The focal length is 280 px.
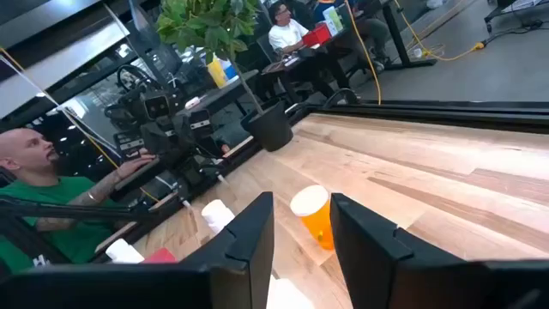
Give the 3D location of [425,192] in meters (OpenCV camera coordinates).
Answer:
(0.168, 0.045, 0.319)

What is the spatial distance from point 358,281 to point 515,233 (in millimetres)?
233

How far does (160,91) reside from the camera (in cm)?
55.1

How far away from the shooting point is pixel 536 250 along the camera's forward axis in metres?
0.21

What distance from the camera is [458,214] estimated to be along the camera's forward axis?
0.895ft

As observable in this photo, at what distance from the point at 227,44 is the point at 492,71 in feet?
8.51

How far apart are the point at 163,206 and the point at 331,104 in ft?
1.68

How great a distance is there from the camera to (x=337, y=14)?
2.67m

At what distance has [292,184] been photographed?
0.51 m

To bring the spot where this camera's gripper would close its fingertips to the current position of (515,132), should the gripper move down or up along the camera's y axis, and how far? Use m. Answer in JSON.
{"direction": "up", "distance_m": 0.044}

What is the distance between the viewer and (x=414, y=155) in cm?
38.8

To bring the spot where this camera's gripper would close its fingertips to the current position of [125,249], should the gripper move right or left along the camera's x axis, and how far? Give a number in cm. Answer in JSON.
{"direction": "left", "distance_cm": 30.8}

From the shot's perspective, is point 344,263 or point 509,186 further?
point 509,186

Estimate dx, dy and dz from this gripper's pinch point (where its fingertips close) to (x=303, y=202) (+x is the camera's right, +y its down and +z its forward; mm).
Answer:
(15, 38, 209)

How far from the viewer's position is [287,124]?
70.6cm

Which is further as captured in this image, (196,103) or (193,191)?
(196,103)

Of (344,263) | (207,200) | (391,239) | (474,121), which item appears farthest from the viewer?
(207,200)

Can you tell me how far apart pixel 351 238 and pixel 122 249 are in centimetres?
56.8

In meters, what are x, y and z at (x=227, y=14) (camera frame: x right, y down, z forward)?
(-0.105, -0.277, 0.546)

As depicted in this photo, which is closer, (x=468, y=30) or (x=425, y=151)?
(x=425, y=151)

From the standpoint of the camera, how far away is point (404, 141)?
431 mm

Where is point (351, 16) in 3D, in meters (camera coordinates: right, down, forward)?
(0.681, -1.322, 2.655)

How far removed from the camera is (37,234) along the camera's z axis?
60.7 cm

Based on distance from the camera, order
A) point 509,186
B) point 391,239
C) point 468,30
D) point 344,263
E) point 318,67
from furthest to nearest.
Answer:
1. point 468,30
2. point 318,67
3. point 509,186
4. point 344,263
5. point 391,239

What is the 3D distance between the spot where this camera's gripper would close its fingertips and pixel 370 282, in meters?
0.04

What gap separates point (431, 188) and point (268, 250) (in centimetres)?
29.5

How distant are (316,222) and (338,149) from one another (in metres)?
0.24
